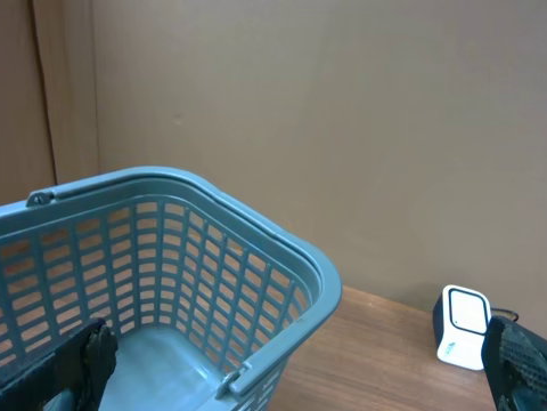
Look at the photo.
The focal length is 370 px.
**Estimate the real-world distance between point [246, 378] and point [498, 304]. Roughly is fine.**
66 cm.

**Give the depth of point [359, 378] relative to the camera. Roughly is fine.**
58 cm.

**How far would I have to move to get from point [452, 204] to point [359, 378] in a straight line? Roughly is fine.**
34 cm.

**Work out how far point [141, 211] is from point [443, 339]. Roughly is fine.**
53 cm.

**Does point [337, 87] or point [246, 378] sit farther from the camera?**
Point [337, 87].

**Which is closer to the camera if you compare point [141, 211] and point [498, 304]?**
Point [141, 211].

